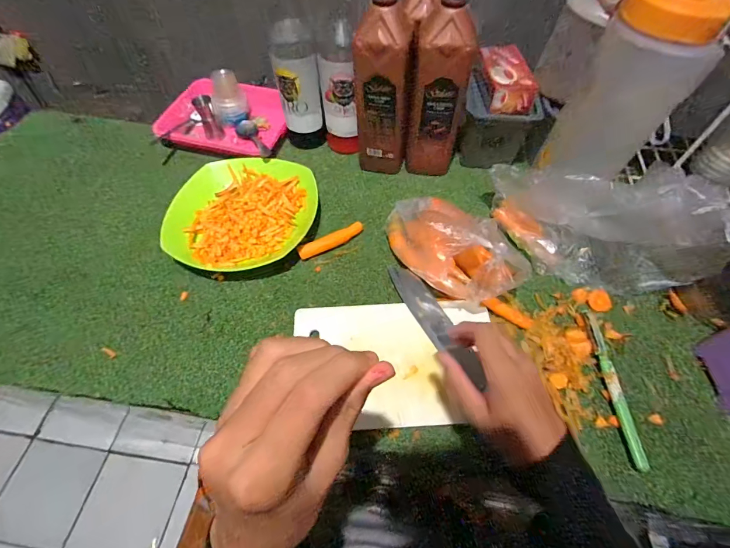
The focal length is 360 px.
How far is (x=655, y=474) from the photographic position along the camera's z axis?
0.367 metres

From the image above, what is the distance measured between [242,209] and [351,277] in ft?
0.637

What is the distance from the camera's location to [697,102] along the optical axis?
48.1cm

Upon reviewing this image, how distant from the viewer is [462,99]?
0.491 meters

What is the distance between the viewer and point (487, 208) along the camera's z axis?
547 millimetres

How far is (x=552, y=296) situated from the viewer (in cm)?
47.1

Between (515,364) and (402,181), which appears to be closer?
(515,364)

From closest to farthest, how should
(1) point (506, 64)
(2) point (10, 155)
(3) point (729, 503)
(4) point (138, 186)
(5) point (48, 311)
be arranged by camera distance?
(3) point (729, 503) < (5) point (48, 311) < (1) point (506, 64) < (4) point (138, 186) < (2) point (10, 155)

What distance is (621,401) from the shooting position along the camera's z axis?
15.47 inches

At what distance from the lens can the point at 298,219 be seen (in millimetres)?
539

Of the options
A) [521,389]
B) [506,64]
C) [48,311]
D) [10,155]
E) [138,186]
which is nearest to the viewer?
[521,389]

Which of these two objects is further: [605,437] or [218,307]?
[218,307]

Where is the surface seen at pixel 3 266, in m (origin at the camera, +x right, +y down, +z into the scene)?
(-0.523, -0.011, 0.516)

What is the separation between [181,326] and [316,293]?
17.6cm

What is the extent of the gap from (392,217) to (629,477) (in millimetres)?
402

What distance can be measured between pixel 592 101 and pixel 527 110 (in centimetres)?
9.2

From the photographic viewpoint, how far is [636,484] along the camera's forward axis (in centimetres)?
36.4

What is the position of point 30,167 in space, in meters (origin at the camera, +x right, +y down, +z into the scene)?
(-0.597, -0.189, 0.637)

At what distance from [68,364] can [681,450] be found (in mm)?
699

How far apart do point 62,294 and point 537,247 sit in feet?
2.149

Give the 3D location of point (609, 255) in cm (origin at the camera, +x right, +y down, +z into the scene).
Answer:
(33.0, -2.6, 48.1)

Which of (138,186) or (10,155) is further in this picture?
(10,155)

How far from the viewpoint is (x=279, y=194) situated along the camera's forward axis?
1.772 feet
